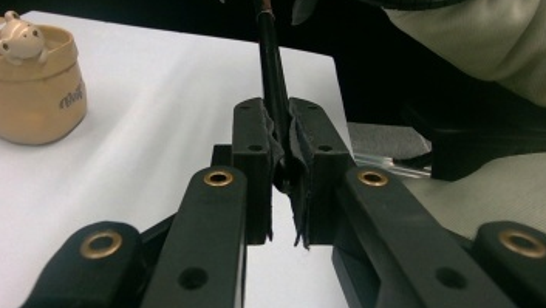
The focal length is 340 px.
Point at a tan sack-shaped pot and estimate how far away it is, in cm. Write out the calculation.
Position in the image: (31, 88)
Edge pixels: (18, 27), (42, 142)
Size in the image = sqrt((42 - 18)^2 + (142 - 27)^2) = 117 px
Physical size: about 9.6 cm
Depth = focal length * physical size / size in the image = 340 * 9.6 / 117 = 27.9 cm
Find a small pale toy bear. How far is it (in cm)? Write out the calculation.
Position in the image: (20, 44)
Edge pixels: (16, 64), (30, 23)
Size in the image = sqrt((30 - 16)^2 + (64 - 23)^2) = 43 px
Physical size: about 3.2 cm
Depth = focal length * physical size / size in the image = 340 * 3.2 / 43 = 25.3 cm
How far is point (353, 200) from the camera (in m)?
0.07
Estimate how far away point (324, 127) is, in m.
0.10
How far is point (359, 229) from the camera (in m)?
0.07
